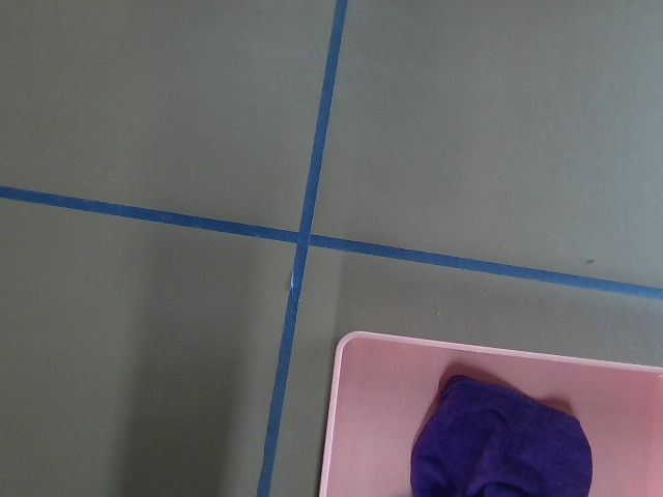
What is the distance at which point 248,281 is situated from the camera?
0.42 meters

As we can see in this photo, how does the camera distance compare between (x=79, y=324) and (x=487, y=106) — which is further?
(x=487, y=106)

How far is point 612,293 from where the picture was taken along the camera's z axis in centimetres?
43.3

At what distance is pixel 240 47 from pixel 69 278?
253mm

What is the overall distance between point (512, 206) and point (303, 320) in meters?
0.21

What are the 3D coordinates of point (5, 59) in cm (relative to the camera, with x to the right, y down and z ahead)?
(-29.1, -16.7, 42.4)

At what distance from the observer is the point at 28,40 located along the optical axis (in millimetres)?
427

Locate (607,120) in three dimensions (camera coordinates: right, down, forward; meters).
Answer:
(0.258, -0.119, 0.450)

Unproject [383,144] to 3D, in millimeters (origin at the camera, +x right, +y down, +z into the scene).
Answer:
(46, -93, 435)

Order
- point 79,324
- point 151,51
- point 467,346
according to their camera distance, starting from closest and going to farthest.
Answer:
1. point 467,346
2. point 79,324
3. point 151,51

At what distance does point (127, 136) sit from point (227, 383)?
0.23 m

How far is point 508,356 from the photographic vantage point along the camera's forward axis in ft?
1.38

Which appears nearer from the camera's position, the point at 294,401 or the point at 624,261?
the point at 294,401

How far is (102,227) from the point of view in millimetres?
413

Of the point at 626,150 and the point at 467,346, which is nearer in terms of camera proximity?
the point at 467,346

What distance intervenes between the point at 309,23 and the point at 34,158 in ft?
0.89

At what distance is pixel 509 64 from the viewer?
0.45 metres

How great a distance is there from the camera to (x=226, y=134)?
0.43 metres

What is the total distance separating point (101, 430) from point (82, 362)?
58 mm

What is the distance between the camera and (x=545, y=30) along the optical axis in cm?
45.6

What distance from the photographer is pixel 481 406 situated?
40.6 centimetres

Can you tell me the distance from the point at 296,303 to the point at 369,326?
66 millimetres

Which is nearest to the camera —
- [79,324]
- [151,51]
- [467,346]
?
[467,346]
